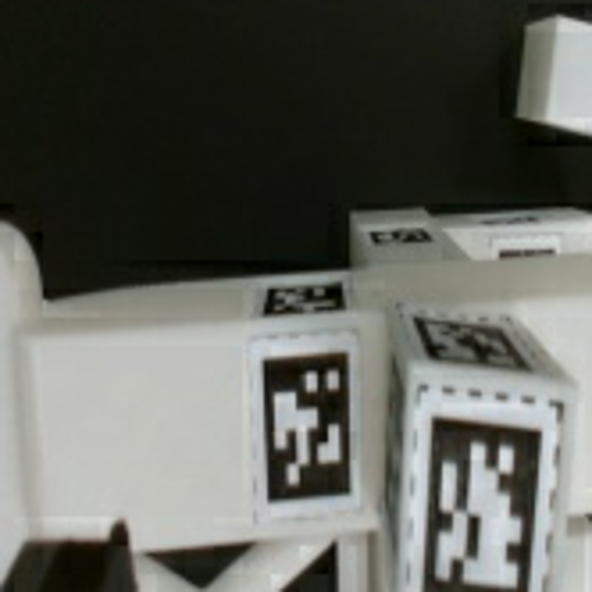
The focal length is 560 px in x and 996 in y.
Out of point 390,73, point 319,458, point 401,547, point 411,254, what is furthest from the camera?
point 390,73

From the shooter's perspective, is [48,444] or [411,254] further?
[411,254]

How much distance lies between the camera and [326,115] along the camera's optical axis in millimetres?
223

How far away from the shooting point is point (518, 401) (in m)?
0.099

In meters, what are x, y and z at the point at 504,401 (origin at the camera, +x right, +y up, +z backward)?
(0.037, -0.011, -0.099)

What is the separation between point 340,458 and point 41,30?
0.527 ft

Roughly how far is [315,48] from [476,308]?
0.373 ft

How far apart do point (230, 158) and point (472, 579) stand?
149 mm

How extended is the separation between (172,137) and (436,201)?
0.107 metres

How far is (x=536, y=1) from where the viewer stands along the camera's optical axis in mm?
216

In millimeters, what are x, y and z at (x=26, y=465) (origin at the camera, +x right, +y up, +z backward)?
(-64, -23, -139)

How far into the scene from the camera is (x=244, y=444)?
133 mm

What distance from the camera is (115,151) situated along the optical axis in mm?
227

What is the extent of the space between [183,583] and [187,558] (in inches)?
3.74

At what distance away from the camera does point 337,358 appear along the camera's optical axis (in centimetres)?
13.0

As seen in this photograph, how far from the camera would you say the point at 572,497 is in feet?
0.432

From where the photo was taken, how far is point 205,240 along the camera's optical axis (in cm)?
23.0

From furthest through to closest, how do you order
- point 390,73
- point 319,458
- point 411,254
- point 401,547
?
point 390,73, point 411,254, point 319,458, point 401,547

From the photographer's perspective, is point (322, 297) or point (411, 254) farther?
point (411, 254)

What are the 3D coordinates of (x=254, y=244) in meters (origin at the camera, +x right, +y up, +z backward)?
(-0.017, 0.012, -0.230)

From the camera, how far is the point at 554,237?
0.195 metres

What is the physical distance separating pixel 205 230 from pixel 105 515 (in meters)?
0.104

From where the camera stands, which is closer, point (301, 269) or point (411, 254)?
point (411, 254)
